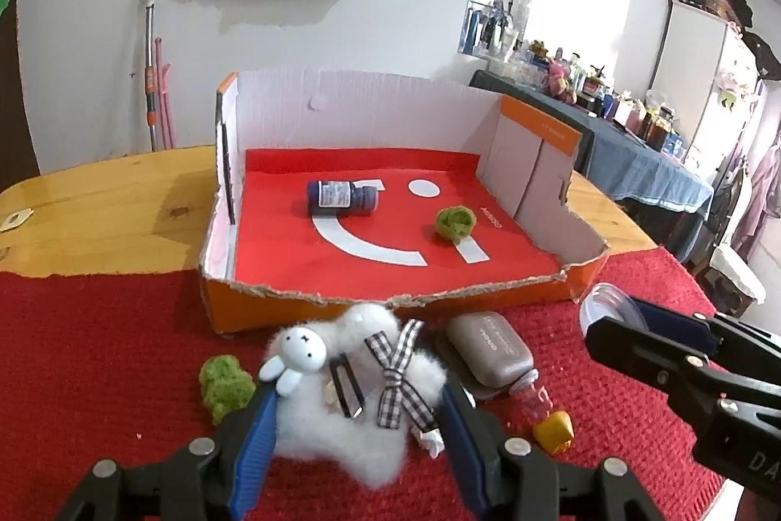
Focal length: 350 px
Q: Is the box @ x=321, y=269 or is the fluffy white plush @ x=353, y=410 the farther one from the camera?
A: The farther one is the box.
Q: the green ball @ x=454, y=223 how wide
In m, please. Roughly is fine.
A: 0.03 m or so.
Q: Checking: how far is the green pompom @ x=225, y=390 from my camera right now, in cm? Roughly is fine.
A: I'd estimate 14 cm.
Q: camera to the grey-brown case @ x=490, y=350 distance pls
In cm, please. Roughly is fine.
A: It's roughly 17 cm from the lens.
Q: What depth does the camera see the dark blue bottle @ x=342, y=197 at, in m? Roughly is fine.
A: Roughly 0.27 m from the viewpoint.
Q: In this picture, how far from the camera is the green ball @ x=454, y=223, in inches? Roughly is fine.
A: Estimated at 10 in.
